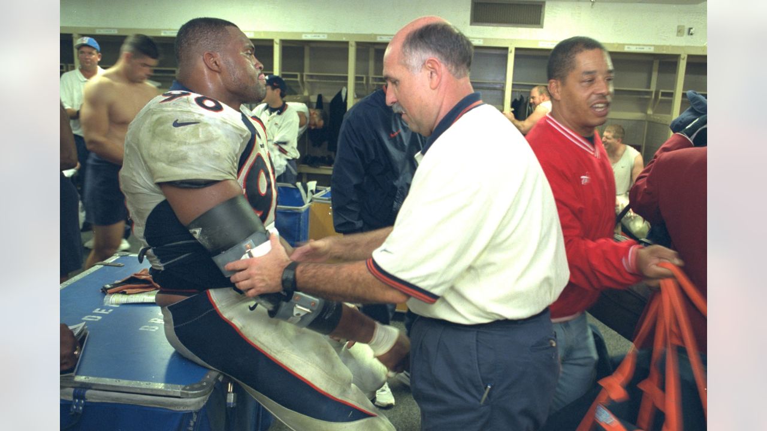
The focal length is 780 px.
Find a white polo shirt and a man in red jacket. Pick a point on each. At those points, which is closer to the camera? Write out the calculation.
White polo shirt: pixel (476, 226), depth ≈ 179.0 cm
Man in red jacket: pixel (585, 205), depth ≈ 222.8 cm
Depths: 179.0 < 222.8
Closer to the camera: white polo shirt
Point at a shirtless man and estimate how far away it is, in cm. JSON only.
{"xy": [109, 138], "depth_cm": 385.4}
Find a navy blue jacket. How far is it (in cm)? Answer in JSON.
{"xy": [372, 166], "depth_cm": 318.5}
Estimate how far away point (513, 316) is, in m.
1.88
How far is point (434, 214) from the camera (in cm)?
176.9
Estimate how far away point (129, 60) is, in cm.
386.8
